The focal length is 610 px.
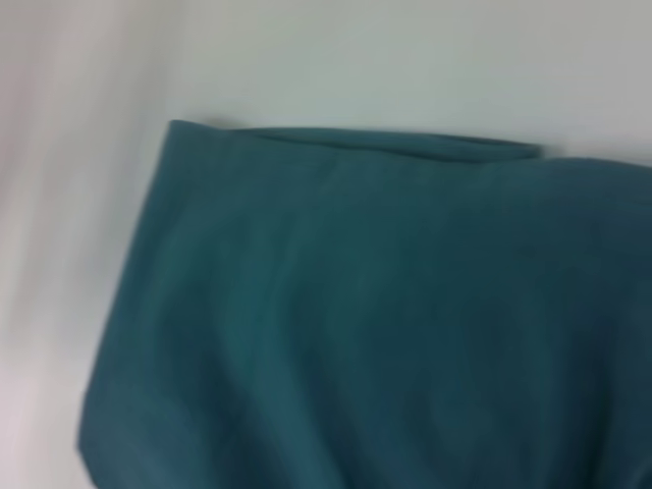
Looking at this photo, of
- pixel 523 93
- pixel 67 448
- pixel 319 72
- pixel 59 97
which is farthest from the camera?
pixel 59 97

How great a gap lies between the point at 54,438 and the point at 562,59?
385 millimetres

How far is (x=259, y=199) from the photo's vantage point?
0.977 ft

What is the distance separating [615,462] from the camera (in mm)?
189

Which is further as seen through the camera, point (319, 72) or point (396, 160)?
point (319, 72)

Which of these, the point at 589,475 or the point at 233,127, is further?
the point at 233,127

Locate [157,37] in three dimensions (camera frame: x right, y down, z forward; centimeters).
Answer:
(-11.6, -14.0, 41.6)

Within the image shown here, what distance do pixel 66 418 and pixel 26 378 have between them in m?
0.07

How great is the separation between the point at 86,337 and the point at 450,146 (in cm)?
28.9

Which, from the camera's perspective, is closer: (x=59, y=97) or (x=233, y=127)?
(x=233, y=127)

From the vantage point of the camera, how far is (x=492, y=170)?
9.05 inches

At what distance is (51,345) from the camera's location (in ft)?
1.45

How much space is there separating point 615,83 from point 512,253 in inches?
2.85

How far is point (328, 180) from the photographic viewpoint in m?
0.28

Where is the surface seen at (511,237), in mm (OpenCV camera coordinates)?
(62, -3, 214)

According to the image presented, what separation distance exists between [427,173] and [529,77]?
54 mm

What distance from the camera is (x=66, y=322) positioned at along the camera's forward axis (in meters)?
0.43

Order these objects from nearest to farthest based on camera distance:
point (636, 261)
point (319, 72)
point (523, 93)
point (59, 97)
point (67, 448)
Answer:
point (636, 261) → point (523, 93) → point (319, 72) → point (67, 448) → point (59, 97)

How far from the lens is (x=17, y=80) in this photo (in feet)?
1.81

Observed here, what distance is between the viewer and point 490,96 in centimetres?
25.3

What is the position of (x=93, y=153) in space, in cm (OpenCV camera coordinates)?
(-17.2, -6.8, 44.9)

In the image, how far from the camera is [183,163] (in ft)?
1.13
